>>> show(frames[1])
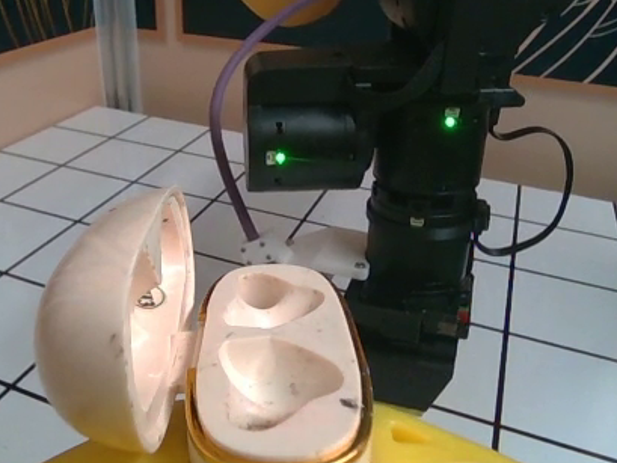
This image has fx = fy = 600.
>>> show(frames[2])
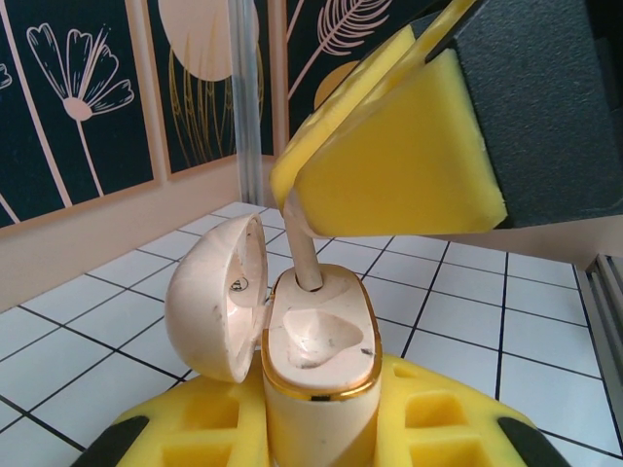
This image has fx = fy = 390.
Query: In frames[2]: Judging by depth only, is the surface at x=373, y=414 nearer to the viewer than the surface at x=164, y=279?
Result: yes
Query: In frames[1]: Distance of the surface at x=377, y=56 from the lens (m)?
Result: about 0.295 meters
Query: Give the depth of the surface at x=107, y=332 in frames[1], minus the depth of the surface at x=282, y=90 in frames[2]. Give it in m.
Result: -0.774 meters
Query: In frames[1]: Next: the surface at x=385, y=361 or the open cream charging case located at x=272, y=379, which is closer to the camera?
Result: the open cream charging case located at x=272, y=379
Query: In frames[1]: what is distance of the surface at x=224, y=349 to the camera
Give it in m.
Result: about 0.076 meters
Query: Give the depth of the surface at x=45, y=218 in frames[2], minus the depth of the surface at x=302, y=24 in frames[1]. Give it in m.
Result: -0.237 meters
